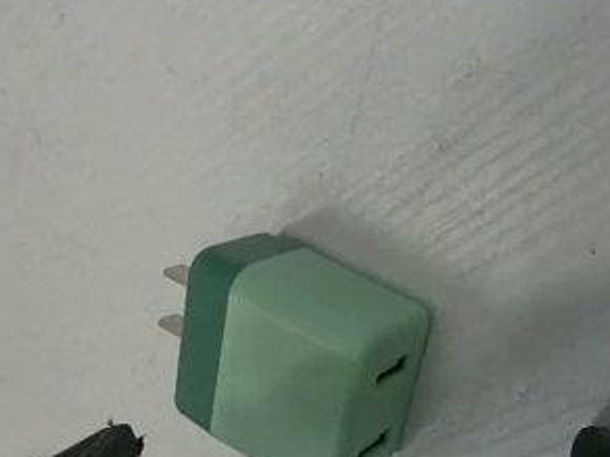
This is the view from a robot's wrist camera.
Ignore everything else; how wide is the plug located at column 299, row 357? Tell me briefly. About 51 millimetres.
